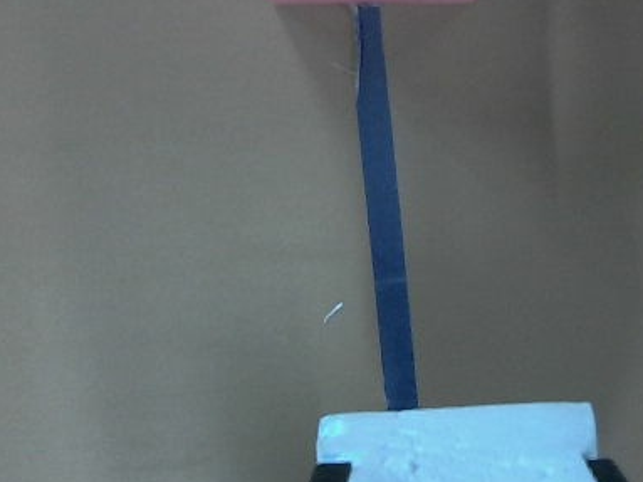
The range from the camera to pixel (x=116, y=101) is 0.237 metres.
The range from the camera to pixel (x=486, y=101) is 0.225 metres.
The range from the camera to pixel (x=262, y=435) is 0.241 metres.
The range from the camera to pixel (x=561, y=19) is 0.221 metres.
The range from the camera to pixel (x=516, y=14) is 0.222 metres.
